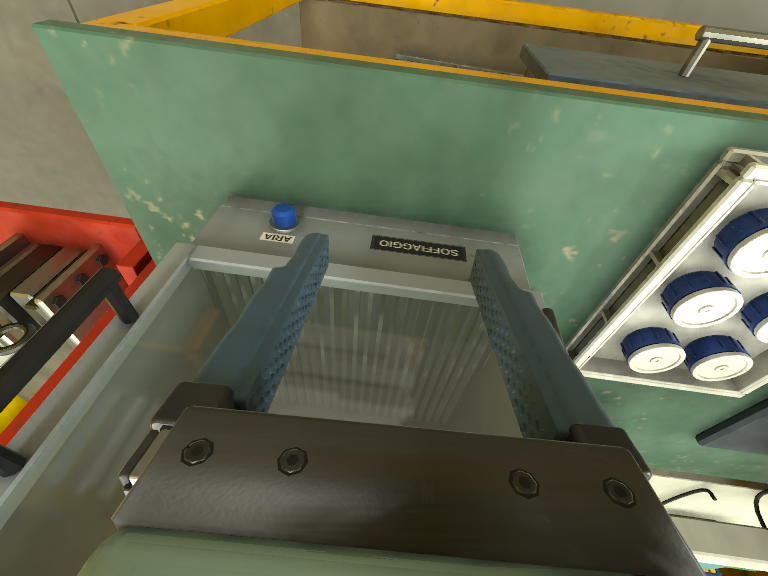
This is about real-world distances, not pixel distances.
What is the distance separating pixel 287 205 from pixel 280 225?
0.066ft

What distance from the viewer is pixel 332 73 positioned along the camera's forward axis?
268 millimetres

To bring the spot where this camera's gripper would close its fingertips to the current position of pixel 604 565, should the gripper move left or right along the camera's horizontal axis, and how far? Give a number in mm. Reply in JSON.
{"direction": "right", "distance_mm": 21}

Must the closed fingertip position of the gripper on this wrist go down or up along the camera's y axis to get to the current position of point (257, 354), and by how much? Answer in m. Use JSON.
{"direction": "down", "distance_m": 0.032}

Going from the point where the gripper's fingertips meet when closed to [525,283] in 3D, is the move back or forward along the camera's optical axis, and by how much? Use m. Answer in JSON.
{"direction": "forward", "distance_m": 0.137}

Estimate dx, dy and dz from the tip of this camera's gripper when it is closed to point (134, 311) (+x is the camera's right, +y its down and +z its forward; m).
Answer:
(-0.168, 0.030, 0.054)

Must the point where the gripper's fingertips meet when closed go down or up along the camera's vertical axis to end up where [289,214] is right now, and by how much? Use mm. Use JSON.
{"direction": "up", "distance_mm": 53}

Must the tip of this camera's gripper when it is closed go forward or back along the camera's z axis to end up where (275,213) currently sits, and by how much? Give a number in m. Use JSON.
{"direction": "forward", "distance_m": 0.148}

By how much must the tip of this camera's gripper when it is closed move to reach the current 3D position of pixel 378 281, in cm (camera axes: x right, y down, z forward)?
(-1.2, 1.0, 10.2)

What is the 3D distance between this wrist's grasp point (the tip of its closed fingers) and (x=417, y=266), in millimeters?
141

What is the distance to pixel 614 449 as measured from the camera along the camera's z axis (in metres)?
0.062

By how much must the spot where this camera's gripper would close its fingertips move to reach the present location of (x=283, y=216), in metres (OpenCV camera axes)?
(-0.100, -0.050, 0.147)

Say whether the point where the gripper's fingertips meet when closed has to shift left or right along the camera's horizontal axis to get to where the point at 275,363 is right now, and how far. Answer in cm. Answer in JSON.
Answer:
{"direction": "left", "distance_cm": 3.8}

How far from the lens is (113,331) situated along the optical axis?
217mm

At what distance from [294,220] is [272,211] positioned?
0.021 meters

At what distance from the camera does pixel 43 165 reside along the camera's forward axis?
1364mm

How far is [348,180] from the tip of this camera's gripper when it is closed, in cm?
19.1

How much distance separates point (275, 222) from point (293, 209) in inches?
0.81

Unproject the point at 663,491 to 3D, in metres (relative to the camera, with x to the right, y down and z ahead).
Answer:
(0.683, 0.497, 0.843)

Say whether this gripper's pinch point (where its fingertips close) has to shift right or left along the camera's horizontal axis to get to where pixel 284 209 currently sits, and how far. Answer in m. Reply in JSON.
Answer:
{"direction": "left", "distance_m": 0.100}
